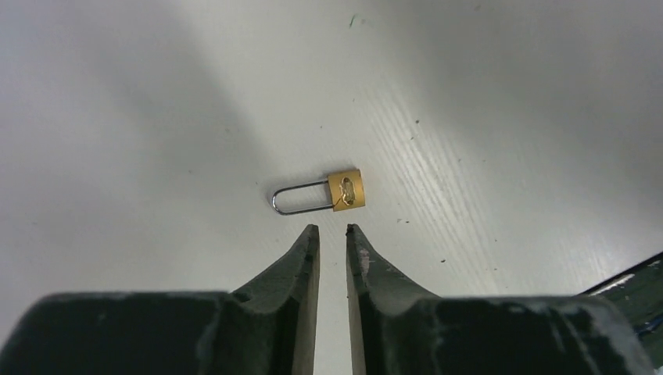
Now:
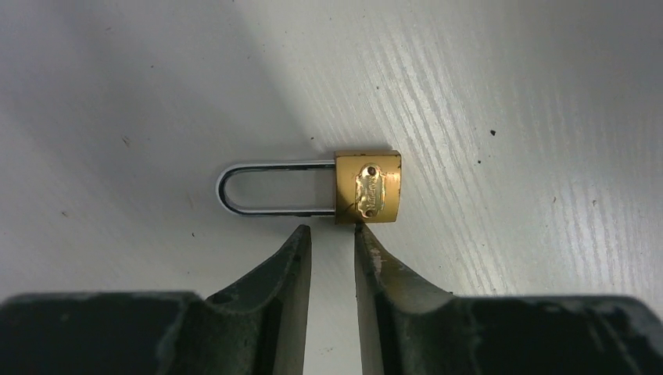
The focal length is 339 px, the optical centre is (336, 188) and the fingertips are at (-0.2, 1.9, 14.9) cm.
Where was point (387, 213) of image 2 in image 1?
[359, 201]
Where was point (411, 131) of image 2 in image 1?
[365, 156]
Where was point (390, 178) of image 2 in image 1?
[356, 182]
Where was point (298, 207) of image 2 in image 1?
[313, 205]
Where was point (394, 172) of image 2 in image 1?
[358, 178]
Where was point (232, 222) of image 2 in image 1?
[279, 220]
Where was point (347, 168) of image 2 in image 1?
[334, 180]
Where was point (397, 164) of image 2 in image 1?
[359, 174]
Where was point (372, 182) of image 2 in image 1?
[347, 185]
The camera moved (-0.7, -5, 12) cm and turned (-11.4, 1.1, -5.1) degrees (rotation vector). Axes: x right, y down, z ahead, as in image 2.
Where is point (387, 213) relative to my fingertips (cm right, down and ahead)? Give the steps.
Same point in image 1: (359, 201)
Lens distortion: small
With the camera's turn undone = (359, 201) rotated by (11.4, -1.1, 5.1) degrees = (354, 135)
Disparity in y = 135 − 213 = -78 px
Pixels from centre = 135 − 188 = -53 px
Depth = (focal length × move down − pixels from centre × move ahead) / disparity = (339 × (-5) − (-53) × 12) / (-78) = (-1695 − (-636)) / (-78) = -1059 / (-78) = 13.6 cm
Right of the camera = (x − centre x) × depth / focal length = (387 − 336) × 13.6 / 339 = 2.0 cm
Down from the camera = (y − centre y) × depth / focal length = (213 − 188) × 13.6 / 339 = 1.0 cm
From the fingertips = (right, down, depth) − fingertips = (2.0, 1.0, 13.6) − (-0.2, 1.9, 14.9) = (2.2, -0.9, -1.3) cm
Between the fingers? maybe
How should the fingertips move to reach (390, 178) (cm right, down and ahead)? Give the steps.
Same point in image 1: (356, 182)
Lens distortion: small
With the camera's turn undone = (356, 182) rotated by (11.4, -1.1, 5.1) degrees = (353, 115)
Disparity in y = 115 − 178 = -63 px
Pixels from centre = 115 − 188 = -73 px
Depth = (focal length × move down − pixels from centre × move ahead) / disparity = (339 × (-5) − (-73) × 12) / (-63) = (-1695 − (-876)) / (-63) = -819 / (-63) = 13.0 cm
Right of the camera = (x − centre x) × depth / focal length = (390 − 336) × 13.0 / 339 = 2.1 cm
Down from the camera = (y − centre y) × depth / focal length = (178 − 188) × 13.0 / 339 = -0.4 cm
From the fingertips = (right, down, depth) − fingertips = (2.1, -0.4, 13.0) − (-0.2, 1.9, 14.9) = (2.3, -2.3, -1.9) cm
Between the fingers? no
